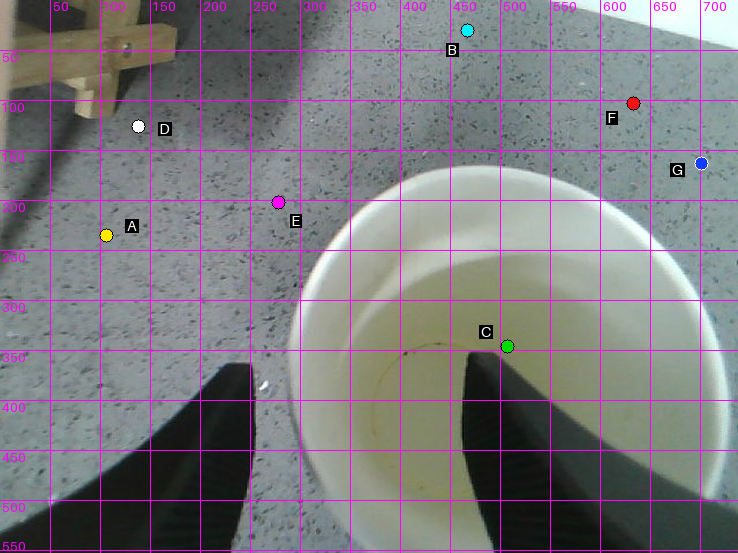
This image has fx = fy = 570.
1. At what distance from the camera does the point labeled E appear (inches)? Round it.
11
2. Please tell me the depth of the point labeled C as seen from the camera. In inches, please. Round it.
8
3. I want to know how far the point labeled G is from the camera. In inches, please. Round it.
11
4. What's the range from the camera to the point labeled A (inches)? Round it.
11
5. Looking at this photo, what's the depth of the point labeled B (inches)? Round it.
13
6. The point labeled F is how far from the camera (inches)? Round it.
12
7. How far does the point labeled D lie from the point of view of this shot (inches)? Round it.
12
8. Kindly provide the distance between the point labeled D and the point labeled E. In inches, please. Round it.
3
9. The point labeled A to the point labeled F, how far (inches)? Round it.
11
